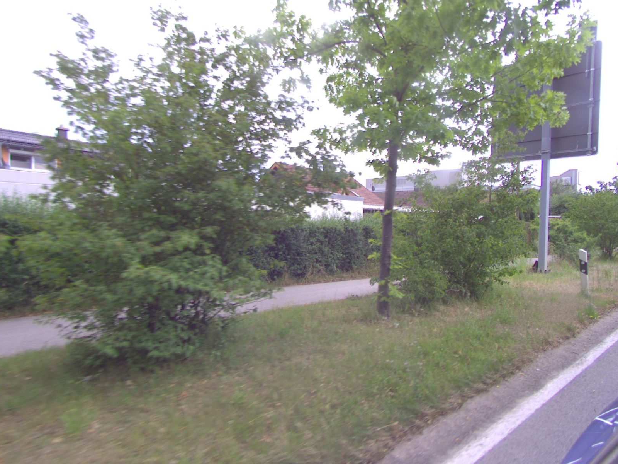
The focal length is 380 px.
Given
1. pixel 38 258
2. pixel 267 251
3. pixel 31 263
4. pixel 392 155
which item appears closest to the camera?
pixel 31 263

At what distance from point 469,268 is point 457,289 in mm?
765

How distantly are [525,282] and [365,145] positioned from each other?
624cm

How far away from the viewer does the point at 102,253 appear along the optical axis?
313 centimetres

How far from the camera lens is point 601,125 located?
1254 cm

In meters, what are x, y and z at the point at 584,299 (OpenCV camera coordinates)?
(5.01, 1.18, 7.13)

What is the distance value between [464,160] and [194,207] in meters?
5.69

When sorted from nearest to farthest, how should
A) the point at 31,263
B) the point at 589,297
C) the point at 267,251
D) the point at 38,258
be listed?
1. the point at 31,263
2. the point at 38,258
3. the point at 589,297
4. the point at 267,251

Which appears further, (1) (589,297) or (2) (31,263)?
(1) (589,297)

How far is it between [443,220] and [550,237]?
25.9 ft

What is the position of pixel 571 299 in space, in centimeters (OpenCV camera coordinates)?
(487, 120, 727)

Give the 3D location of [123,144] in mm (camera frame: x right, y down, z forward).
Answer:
(-1684, -764, 3429)

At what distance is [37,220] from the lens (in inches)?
160

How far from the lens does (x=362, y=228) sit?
527 inches

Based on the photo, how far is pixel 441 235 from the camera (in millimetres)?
8197

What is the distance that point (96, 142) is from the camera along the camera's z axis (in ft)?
12.8

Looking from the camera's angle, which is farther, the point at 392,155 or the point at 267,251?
the point at 267,251

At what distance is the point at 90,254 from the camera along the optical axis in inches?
126

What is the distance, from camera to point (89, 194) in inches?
144

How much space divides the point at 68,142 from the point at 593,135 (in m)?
14.8

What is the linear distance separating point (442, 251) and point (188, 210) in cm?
567

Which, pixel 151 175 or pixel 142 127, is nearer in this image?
pixel 142 127

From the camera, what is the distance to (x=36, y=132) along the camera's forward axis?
12.8ft
